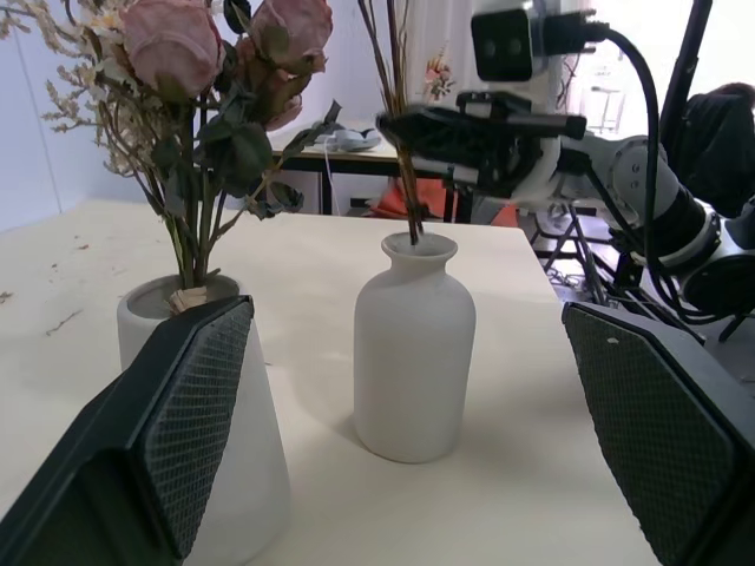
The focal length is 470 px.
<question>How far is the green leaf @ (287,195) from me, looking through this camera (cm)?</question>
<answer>In camera coordinates, the green leaf @ (287,195) has a depth of 20.7 cm.</answer>
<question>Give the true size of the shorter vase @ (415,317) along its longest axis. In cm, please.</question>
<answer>The longest visible dimension of the shorter vase @ (415,317) is 13.6 cm.</answer>
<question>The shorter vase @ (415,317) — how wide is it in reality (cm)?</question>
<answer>Width-wise, the shorter vase @ (415,317) comes in at 6.9 cm.</answer>
